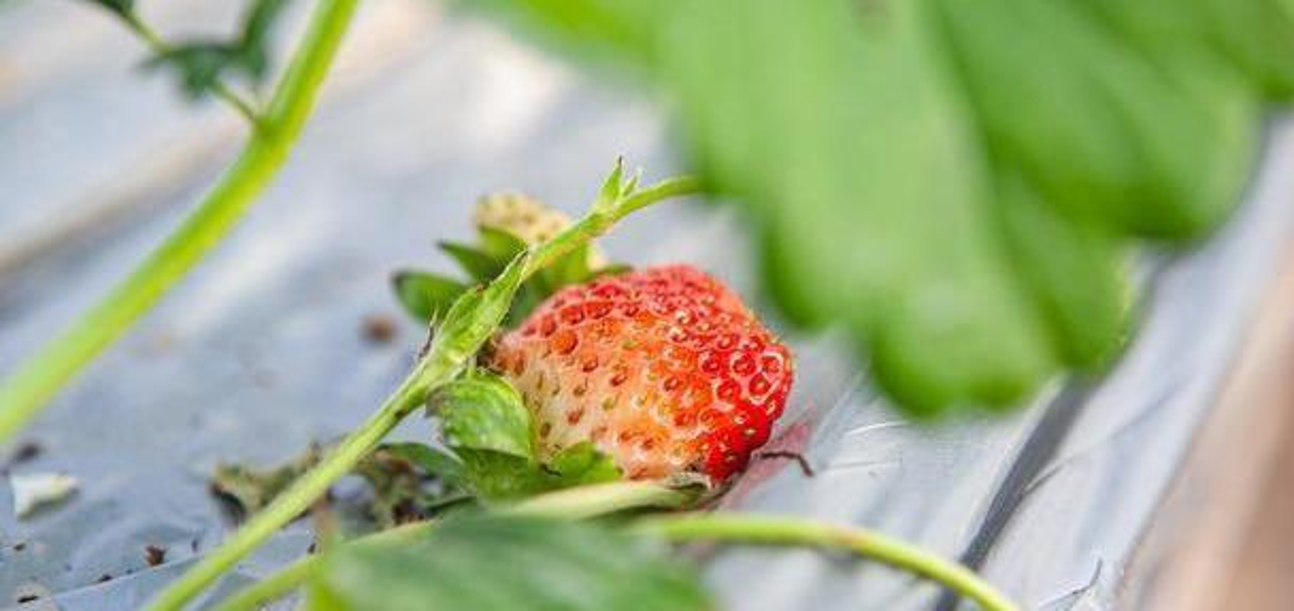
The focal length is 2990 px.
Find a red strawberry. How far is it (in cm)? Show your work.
Location: (650, 373)
Edges: (494, 350), (786, 392)
Span in pixels = sqrt((786 - 494)^2 + (392 - 350)^2) = 295 px
True span: about 2.8 cm
Distance from the camera = focal length * true span / span in pixels = 2990 * 2.8 / 295 = 28.4 cm
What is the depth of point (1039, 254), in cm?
20.2
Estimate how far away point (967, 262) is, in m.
0.200
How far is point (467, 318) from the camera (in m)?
0.259
